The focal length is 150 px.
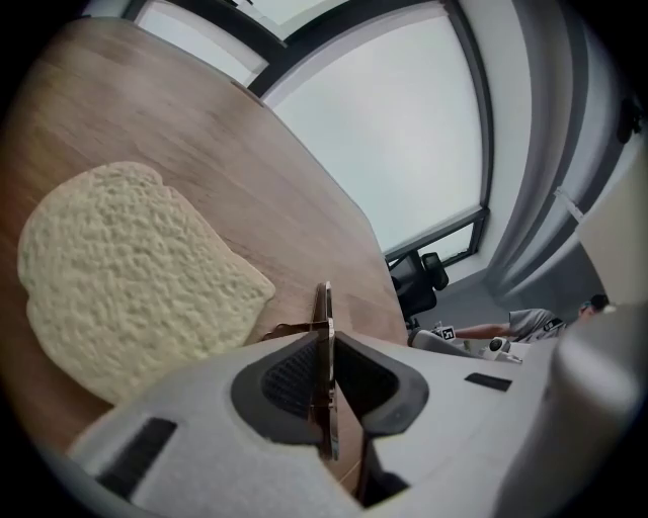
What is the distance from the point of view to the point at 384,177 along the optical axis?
0.894 metres

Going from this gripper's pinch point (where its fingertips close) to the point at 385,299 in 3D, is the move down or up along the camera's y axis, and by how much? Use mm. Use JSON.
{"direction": "down", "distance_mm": 56}

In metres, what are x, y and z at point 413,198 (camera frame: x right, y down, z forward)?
(0.686, -0.457, 1.041)

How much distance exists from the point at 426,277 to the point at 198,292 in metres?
1.466

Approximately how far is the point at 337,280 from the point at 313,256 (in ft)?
0.177

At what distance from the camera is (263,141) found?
0.219m

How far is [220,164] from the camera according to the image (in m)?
0.124

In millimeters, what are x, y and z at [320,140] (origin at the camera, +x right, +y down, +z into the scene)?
(-22, -623, 690)

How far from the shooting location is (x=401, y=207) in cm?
111.3

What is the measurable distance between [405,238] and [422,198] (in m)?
0.481

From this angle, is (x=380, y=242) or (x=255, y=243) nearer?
(x=255, y=243)

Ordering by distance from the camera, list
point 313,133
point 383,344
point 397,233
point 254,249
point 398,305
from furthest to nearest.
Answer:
point 397,233
point 313,133
point 398,305
point 254,249
point 383,344

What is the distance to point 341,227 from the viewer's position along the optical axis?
1.102 ft

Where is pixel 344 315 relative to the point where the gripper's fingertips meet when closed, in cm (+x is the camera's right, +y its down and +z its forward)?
(1.8, 2.2, 8.1)

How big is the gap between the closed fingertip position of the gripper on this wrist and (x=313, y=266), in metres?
0.087

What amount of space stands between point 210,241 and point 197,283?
2.7 centimetres

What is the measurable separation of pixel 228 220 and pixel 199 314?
0.081 metres

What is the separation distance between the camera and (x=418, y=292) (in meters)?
1.143

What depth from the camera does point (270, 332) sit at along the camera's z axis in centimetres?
10.9

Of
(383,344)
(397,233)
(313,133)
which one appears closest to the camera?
(383,344)

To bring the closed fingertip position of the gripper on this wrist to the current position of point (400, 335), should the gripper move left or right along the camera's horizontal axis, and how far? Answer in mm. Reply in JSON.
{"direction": "right", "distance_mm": 199}

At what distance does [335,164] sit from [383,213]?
1.868 feet

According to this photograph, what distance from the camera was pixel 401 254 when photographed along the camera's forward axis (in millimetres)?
1496

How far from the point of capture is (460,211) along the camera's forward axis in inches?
45.64

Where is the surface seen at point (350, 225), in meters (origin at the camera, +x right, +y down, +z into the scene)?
(0.071, -0.090, 0.409)

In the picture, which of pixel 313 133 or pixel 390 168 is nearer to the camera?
pixel 313 133

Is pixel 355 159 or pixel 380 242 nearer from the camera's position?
pixel 355 159
